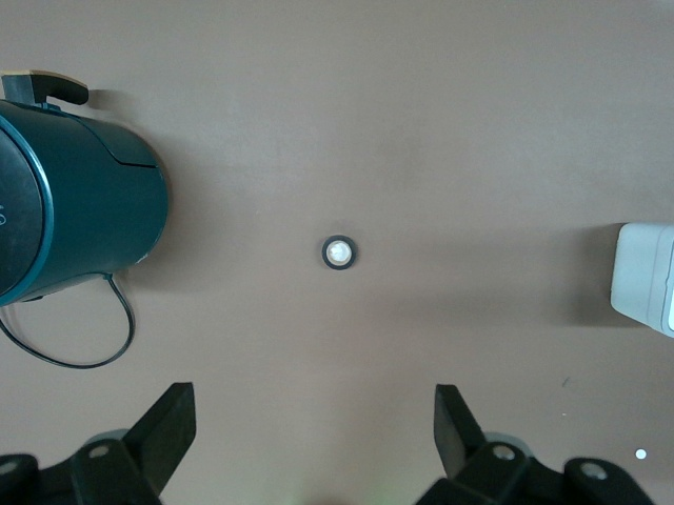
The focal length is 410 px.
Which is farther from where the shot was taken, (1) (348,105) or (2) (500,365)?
(2) (500,365)

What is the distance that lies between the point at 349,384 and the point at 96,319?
0.429 m

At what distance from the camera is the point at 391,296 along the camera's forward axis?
0.649m

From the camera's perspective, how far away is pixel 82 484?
0.097m

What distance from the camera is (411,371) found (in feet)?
2.192

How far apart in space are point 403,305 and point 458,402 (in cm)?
52.0

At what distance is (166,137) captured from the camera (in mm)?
617

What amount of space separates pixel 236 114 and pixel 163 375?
1.444 feet

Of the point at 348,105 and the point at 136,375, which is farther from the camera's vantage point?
the point at 136,375

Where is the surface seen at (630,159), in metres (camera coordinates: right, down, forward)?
(0.436, -0.147, 0.608)

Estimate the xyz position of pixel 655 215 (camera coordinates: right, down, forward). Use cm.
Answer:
(48.3, -6.4, 62.0)

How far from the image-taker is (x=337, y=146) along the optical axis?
2.015 ft

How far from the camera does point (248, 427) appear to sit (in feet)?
2.264

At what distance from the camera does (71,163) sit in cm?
41.9

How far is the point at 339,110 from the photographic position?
60.6 cm

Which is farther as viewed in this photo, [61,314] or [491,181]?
[61,314]

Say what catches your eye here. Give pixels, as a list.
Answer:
- ring [338,253]

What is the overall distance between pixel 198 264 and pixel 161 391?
0.231 m
